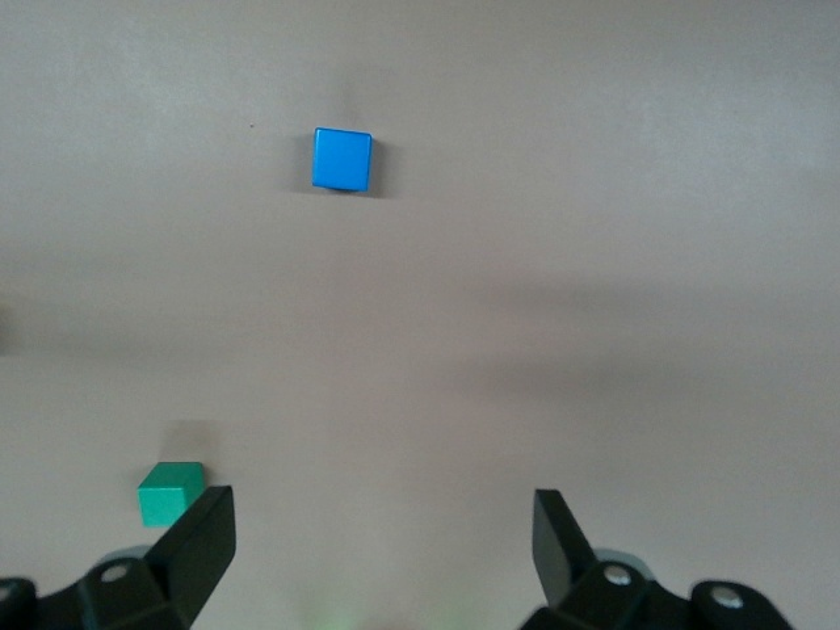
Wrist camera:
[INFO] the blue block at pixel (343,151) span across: 0.048 m.
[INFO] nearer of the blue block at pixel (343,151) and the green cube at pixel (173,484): The blue block.
